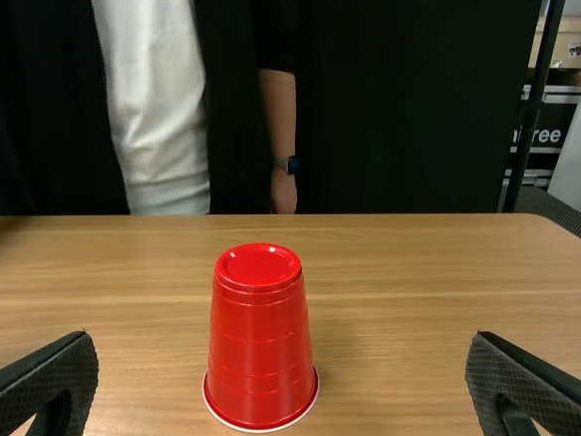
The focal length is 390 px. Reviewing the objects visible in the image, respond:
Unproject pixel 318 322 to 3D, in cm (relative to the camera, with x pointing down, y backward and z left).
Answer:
(10.6, -39.6, -2.8)

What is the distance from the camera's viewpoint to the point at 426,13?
2.666 feet

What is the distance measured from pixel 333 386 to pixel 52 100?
607 mm

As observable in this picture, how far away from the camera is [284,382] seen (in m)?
0.281

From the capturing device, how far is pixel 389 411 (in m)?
0.301

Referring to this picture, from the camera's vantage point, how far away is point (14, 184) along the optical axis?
0.673m

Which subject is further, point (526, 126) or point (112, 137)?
point (526, 126)

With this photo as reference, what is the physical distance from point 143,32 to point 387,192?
639mm

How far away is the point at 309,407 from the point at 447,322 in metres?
0.181

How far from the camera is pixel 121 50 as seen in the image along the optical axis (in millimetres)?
575

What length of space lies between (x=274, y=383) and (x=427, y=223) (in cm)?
42.8

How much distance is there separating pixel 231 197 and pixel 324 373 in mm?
425

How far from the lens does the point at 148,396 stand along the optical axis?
30.8 centimetres

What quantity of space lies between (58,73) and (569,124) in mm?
2303

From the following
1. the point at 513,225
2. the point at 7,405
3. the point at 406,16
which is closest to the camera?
the point at 7,405

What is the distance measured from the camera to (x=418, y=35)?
827mm

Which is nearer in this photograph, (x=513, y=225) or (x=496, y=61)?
(x=513, y=225)

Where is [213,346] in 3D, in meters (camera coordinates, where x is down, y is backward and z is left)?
(0.095, -0.284, 0.056)

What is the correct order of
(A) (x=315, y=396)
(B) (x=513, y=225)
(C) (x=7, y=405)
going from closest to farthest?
(C) (x=7, y=405) < (A) (x=315, y=396) < (B) (x=513, y=225)

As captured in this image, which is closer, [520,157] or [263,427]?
[263,427]

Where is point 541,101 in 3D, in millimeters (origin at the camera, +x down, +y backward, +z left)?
(-294, -978, -632)

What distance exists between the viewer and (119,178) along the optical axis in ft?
2.177

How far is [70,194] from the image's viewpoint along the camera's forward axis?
676 millimetres
